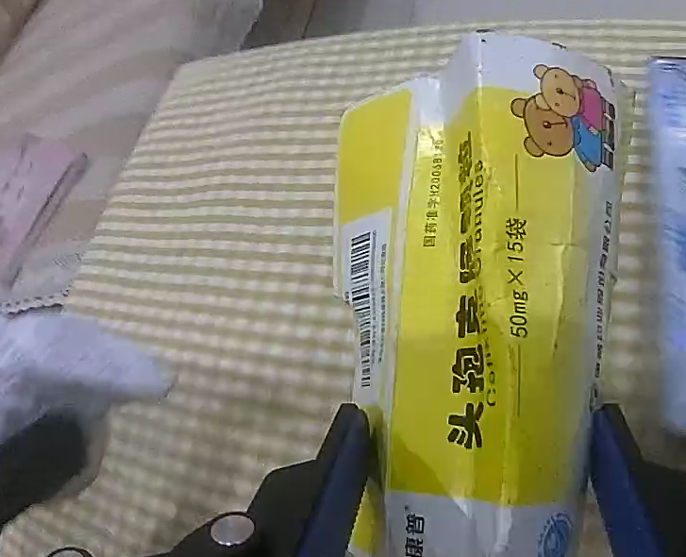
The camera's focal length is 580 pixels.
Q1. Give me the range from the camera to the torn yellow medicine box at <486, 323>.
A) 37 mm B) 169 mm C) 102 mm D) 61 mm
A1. C

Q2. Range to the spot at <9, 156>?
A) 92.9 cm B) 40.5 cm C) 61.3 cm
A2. C

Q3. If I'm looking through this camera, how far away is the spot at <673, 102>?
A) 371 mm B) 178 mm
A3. B

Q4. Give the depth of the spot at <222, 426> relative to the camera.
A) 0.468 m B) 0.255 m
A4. B

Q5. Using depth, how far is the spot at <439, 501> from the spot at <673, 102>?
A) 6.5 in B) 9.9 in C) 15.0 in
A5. A

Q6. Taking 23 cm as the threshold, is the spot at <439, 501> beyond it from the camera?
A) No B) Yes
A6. A

